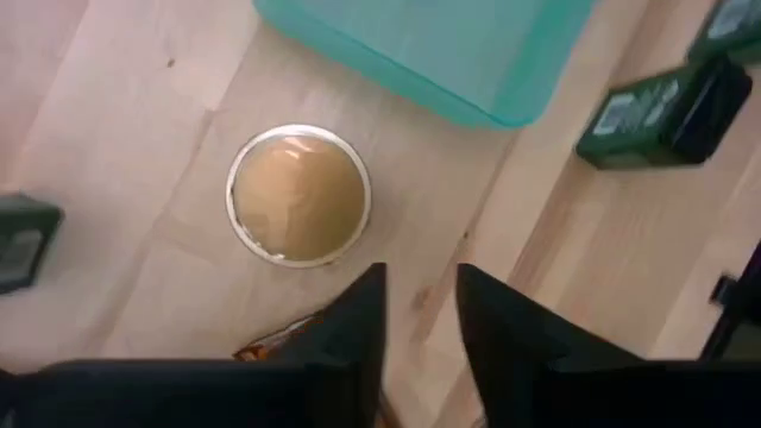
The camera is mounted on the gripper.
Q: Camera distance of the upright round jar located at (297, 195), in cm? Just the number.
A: 26.3
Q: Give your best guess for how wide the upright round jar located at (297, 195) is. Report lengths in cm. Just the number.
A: 9.7
